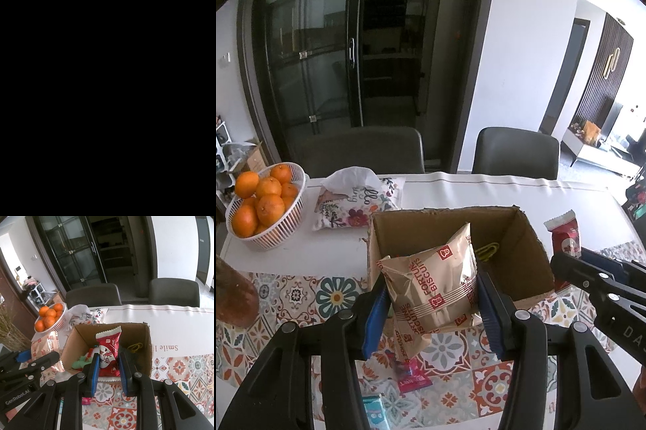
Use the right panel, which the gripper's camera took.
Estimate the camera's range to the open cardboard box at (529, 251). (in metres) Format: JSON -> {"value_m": 0.287}
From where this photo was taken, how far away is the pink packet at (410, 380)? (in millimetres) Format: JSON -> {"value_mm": 240}
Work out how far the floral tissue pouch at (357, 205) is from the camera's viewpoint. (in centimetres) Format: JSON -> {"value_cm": 40.6}
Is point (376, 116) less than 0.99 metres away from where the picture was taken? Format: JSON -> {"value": false}
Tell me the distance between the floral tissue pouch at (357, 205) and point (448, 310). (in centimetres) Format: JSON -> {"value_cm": 35.8}
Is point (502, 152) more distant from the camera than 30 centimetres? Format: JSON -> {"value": true}
